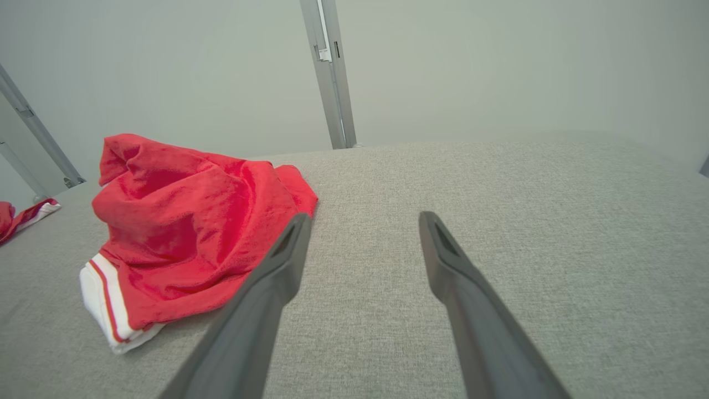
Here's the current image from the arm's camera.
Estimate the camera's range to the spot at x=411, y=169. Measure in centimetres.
~35.3 cm
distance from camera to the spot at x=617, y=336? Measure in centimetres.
~16.1 cm
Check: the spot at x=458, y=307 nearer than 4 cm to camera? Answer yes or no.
No
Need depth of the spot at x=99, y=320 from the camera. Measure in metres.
~0.199 m
